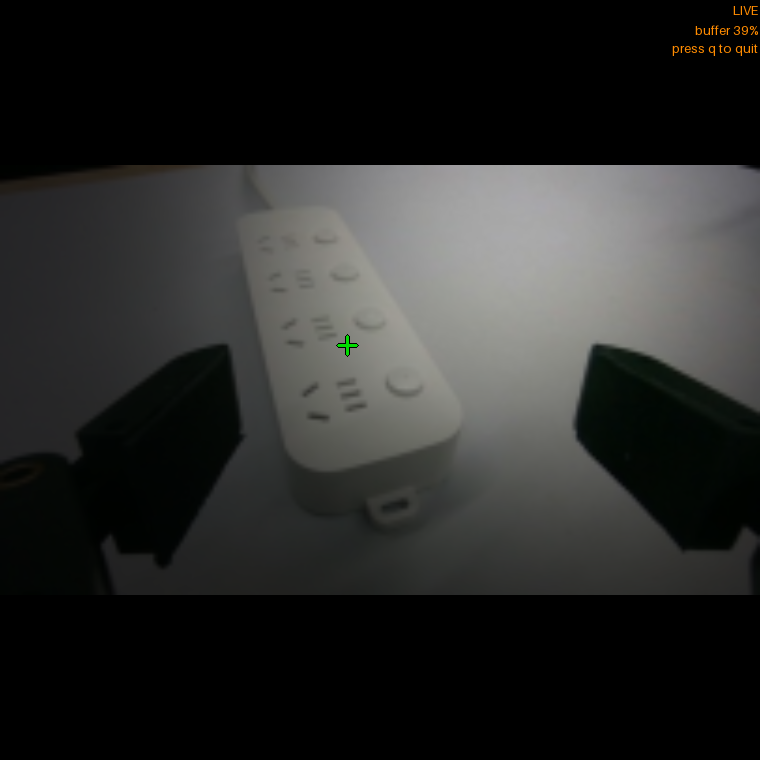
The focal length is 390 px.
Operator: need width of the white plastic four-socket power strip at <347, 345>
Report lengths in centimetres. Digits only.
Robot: 6.8
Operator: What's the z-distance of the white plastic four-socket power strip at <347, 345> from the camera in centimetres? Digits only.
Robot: 17.5
